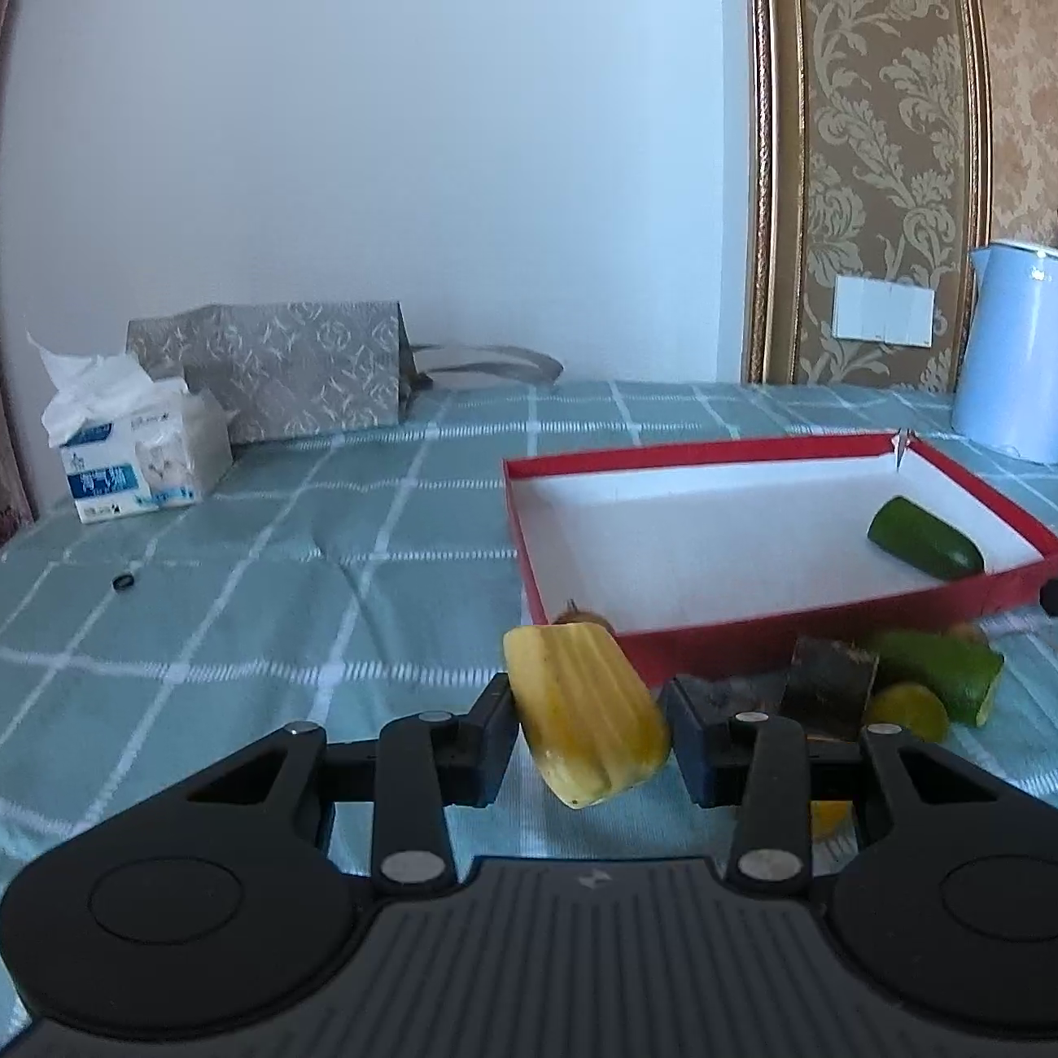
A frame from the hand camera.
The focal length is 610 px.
<question>Which sits in front relative to the camera, the red box at (714, 553) or the yellow fruit at (596, 732)? Tell me briefly.</question>
<answer>Looks like the yellow fruit.</answer>
<question>How far off is the grey patterned bag at (298, 369) from whoever took this picture? No need to be exact. Tell me briefly.</question>
<answer>Somewhere near 0.50 m.</answer>
<question>What's the minimum gripper opening that fits around the yellow fruit at (596, 732)? No need to be exact. Tell me briefly.</question>
<answer>Somewhere near 0.03 m.</answer>
<question>Work out how far the tissue pack at (158, 456) is from the camera's viewpoint. No need to be exact. Tell me briefly.</question>
<answer>It's roughly 0.38 m from the lens.</answer>
